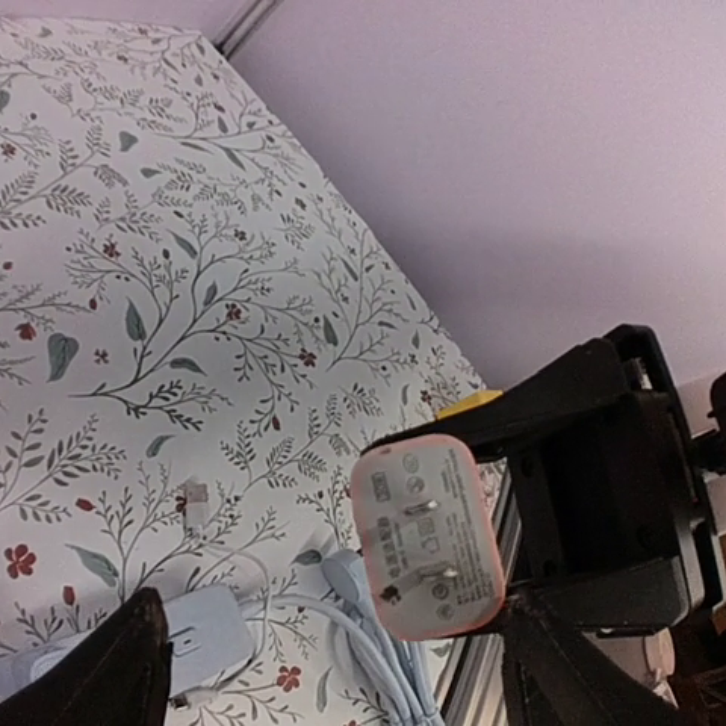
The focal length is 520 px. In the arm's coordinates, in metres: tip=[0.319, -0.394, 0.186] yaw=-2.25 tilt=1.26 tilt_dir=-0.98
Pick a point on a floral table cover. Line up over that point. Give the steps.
Floral table cover: pixel (121, 295)
Going straight down, the gripper lands at: (70, 652)
Error right in the picture ~ -0.027 m, ignoring height (the point only appears right of the landing spot because of the viewpoint)
Error up in the picture ~ 0.221 m
Picture right, in the arm's axes = (cos(yaw), sin(yaw)) = (cos(-2.25), sin(-2.25)) = (-0.628, -0.778)
Picture up, in the arm's axes = (-sin(yaw), cos(yaw)) = (0.778, -0.628)
Move = error right * picture right + error up * picture up = -0.027 * (-0.628, -0.778) + 0.221 * (0.778, -0.628) = (0.189, -0.118) m
Goal = tip + move = (0.319, -0.394) + (0.189, -0.118) = (0.508, -0.512) m
Distance to move = sqrt(0.189**2 + (-0.118)**2) = 0.223 m
Already lined up (within 0.02 m)? 0.223 >= 0.02, so no
